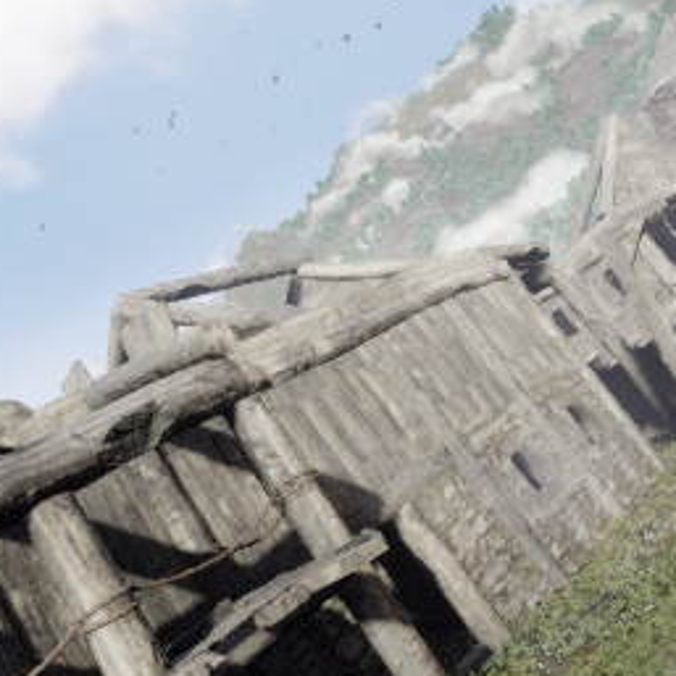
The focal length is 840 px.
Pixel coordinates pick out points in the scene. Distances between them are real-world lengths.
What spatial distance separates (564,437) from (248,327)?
6232 mm

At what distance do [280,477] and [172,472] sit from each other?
2.33 metres

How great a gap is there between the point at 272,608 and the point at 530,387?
940cm

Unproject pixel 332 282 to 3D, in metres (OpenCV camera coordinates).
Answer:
(-0.01, -1.28, 20.13)

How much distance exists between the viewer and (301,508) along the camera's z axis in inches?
331

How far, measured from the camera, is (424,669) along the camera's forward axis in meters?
8.02

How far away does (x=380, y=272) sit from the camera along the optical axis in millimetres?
18847

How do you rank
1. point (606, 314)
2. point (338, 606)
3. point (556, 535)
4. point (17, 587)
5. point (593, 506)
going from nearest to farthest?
point (17, 587) → point (338, 606) → point (556, 535) → point (593, 506) → point (606, 314)

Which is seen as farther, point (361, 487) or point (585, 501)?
point (585, 501)

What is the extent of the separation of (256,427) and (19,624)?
9.64ft

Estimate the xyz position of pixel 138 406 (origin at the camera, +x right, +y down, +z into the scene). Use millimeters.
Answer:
(-1760, 633, 7947)

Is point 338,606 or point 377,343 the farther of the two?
point 377,343

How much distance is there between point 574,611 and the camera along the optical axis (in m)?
11.1

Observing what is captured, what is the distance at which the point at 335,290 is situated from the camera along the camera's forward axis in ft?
66.0

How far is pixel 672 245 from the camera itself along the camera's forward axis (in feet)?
75.9

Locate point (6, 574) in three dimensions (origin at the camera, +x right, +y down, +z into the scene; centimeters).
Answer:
(-322, 236, 881)

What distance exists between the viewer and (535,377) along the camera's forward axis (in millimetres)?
15794

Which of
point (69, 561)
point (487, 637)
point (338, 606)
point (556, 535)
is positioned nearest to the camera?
point (69, 561)

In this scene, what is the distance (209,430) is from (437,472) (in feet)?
12.2

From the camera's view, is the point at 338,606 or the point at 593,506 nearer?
the point at 338,606

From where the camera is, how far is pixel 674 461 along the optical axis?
55.8 ft

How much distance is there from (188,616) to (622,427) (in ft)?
33.9

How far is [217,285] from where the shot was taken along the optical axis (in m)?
19.1
